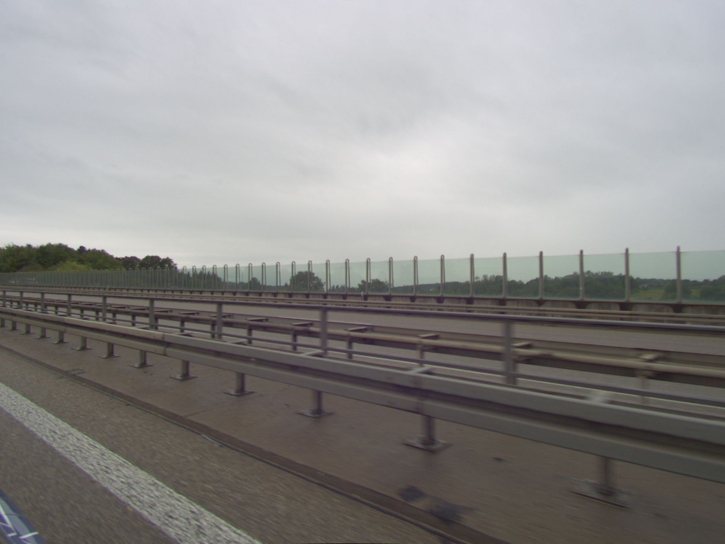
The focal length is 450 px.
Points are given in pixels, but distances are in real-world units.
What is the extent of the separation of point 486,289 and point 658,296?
324 inches

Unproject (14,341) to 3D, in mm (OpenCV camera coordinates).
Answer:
(-7998, 1543, 10180)

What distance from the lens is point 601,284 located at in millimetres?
22434

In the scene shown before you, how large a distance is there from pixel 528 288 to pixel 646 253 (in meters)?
5.64

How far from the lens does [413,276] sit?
2935cm

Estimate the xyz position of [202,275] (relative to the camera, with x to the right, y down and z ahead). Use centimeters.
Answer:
(-1651, 35, 4618)

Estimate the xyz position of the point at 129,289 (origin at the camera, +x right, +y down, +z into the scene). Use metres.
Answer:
(-30.16, 2.24, 57.71)

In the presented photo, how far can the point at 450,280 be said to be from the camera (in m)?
27.8

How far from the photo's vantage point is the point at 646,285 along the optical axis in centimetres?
2123

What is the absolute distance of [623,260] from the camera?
71.9 ft

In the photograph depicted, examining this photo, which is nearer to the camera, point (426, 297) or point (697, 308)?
point (697, 308)

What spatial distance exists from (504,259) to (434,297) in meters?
4.96

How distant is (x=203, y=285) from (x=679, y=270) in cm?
4003

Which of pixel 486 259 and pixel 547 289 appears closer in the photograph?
pixel 547 289

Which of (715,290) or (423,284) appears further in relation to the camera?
(423,284)

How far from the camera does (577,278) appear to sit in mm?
23188

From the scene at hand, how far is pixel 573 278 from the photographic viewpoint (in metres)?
23.3

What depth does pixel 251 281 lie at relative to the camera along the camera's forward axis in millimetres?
41307

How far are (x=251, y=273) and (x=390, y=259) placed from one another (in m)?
15.9

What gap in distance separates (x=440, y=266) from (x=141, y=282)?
41.8 metres

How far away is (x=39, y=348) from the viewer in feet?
30.2

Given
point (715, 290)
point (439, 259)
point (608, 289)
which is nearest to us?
point (715, 290)

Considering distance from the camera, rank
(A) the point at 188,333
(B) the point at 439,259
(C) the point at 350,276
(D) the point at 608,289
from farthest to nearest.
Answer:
(C) the point at 350,276 → (B) the point at 439,259 → (D) the point at 608,289 → (A) the point at 188,333
